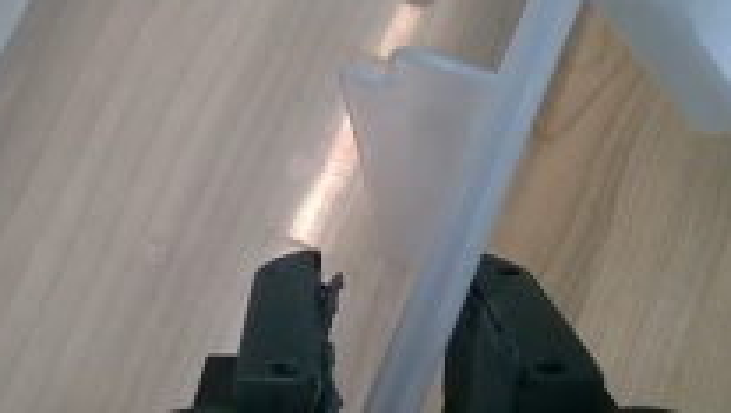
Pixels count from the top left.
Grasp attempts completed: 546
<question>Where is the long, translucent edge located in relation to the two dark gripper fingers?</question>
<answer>Between the two fingers</answer>
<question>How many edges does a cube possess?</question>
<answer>Twelve edges</answer>
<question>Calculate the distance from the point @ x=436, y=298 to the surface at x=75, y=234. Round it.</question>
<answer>0.13 m</answer>
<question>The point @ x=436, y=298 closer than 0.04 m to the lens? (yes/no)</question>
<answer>no</answer>
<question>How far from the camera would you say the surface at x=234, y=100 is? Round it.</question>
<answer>0.19 m</answer>
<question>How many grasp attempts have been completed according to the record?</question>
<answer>546 grasp attempts</answer>
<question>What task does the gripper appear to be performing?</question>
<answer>The gripper appears to be grasping, or preparing to grasp, the edge of a translucent plastic object.</answer>
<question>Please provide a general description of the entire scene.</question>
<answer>Two dark gripper fingers are positioned on either side of the edge of a translucent plastic object. A flat, translucent piece with a notched top is visible beside that edge, and wood-grain surfaces appear in the background. A bright streak of reflected light crosses the paler area on the left.</answer>
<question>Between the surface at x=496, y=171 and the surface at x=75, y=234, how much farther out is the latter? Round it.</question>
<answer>0.10 m</answer>
